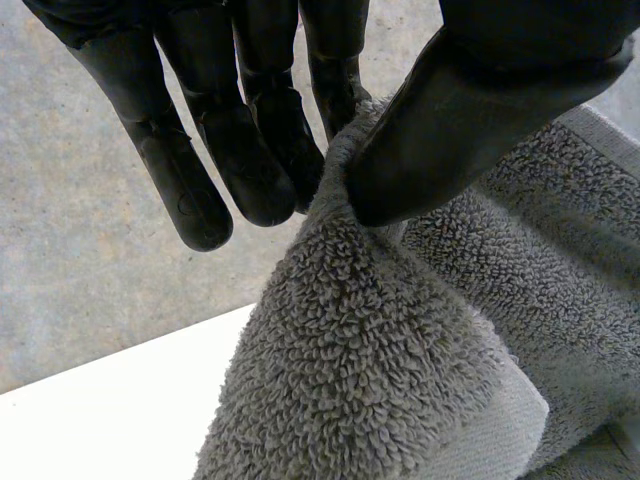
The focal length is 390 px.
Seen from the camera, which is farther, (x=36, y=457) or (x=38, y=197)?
(x=38, y=197)

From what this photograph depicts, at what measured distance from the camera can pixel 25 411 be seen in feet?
1.506

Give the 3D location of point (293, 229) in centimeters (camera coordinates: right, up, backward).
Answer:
(-4.6, 2.3, -65.6)

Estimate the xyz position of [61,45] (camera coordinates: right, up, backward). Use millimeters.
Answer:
(-334, 255, -500)

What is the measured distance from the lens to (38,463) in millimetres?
360

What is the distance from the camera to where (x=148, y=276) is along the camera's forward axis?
57.3 centimetres

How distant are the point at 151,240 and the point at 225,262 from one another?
11.3 centimetres

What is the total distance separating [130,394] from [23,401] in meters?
0.153

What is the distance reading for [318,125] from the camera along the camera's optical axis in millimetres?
652

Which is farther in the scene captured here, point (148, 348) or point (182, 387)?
point (148, 348)

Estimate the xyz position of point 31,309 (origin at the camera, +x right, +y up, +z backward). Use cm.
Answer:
(-38.7, -8.9, -52.0)

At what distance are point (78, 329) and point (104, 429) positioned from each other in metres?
0.204

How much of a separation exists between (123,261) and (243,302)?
7.36 inches

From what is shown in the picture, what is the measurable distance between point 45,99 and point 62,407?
1.256ft

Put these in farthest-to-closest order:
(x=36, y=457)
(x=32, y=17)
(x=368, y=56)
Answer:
(x=368, y=56) → (x=32, y=17) → (x=36, y=457)

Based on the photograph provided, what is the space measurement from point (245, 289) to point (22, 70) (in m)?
0.411

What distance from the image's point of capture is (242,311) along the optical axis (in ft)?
2.009

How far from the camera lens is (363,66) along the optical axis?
2.198 feet

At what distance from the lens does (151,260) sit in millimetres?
572

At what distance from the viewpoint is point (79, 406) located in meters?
0.445

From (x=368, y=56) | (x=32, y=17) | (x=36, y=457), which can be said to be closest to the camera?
(x=36, y=457)

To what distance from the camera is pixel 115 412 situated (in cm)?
42.0

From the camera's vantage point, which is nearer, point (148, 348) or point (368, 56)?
point (148, 348)
